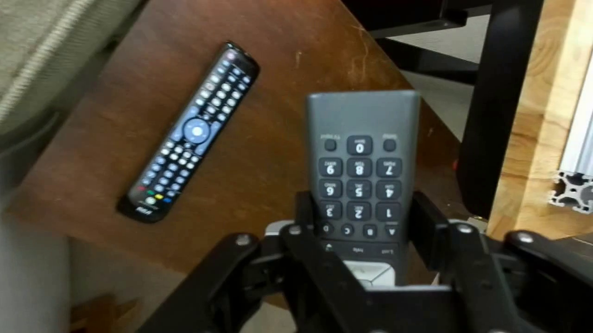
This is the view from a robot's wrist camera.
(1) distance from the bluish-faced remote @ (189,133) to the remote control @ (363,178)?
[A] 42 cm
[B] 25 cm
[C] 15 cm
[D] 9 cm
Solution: [B]
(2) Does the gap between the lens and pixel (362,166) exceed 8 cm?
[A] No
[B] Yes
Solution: [B]
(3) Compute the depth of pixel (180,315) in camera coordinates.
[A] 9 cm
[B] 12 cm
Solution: [A]
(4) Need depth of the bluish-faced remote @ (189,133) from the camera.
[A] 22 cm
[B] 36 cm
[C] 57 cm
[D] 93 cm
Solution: [B]
